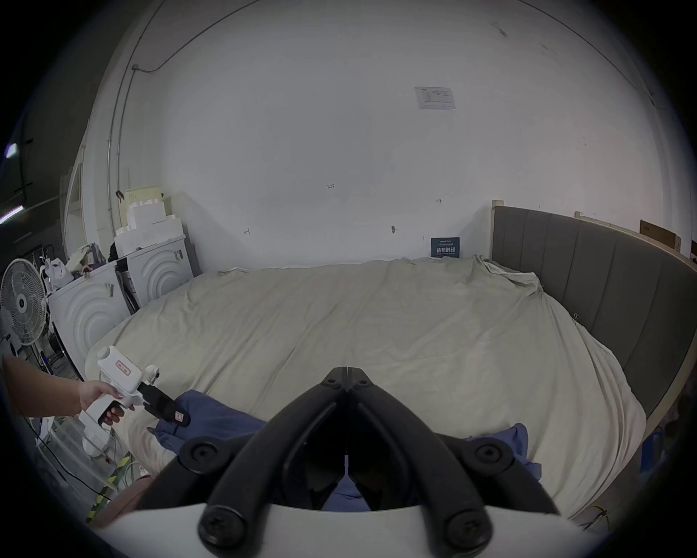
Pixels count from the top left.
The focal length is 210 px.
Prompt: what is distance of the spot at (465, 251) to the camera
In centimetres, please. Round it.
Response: 111 centimetres

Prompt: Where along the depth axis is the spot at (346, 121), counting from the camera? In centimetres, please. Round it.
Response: 95 centimetres

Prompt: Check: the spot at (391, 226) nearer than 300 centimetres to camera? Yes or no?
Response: yes

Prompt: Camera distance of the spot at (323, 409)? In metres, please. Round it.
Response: 0.07 metres

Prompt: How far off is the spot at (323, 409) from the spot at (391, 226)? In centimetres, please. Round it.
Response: 116 centimetres

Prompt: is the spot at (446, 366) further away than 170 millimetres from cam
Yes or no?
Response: yes

